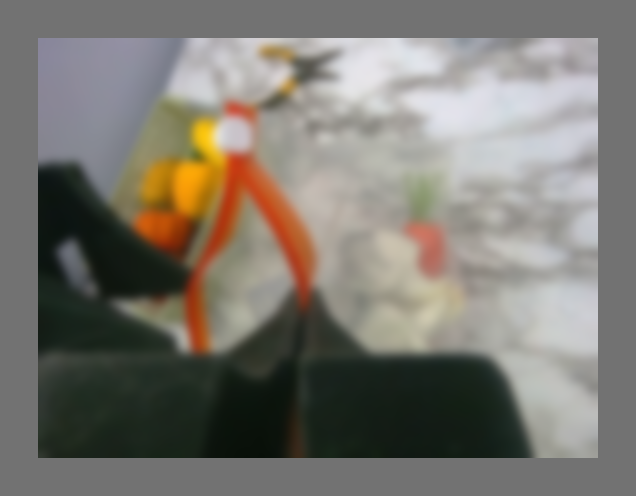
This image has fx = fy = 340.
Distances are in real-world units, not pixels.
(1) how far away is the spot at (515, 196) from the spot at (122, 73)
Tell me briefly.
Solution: Around 68.9 centimetres.
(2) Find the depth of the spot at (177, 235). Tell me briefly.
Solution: Close to 49.0 centimetres.
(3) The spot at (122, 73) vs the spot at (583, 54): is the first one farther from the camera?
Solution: Yes
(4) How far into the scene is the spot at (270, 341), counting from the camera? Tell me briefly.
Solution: Looks like 8.7 centimetres.
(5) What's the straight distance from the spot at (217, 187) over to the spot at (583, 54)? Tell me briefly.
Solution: Roughly 45.8 centimetres in a straight line.
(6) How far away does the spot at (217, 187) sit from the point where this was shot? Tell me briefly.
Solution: Estimated at 48.8 centimetres.
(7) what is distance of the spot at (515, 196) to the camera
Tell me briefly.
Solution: Close to 36.0 centimetres.
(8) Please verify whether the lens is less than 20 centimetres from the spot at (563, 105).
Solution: No
